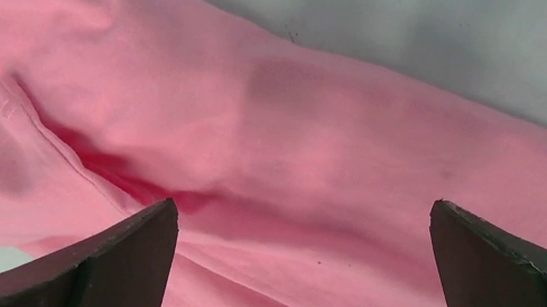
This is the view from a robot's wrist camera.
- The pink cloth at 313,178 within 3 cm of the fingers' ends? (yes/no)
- No.
